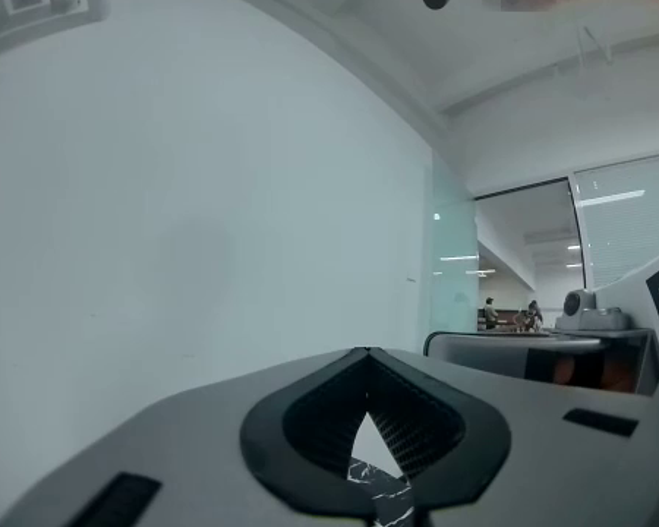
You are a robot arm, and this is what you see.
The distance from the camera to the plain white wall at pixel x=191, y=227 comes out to sixty-four centimetres.
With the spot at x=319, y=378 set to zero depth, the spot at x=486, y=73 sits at one hundred twenty-five centimetres.
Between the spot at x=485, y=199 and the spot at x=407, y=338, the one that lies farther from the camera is the spot at x=485, y=199.
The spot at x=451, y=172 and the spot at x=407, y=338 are one hundred forty-seven centimetres apart.
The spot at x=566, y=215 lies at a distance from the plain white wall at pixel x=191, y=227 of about three hundred eight centimetres.
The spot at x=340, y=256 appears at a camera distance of ninety-five centimetres.
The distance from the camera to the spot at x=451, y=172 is one hundred sixty-four centimetres.
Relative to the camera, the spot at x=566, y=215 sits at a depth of one hundred fifty-one centimetres.
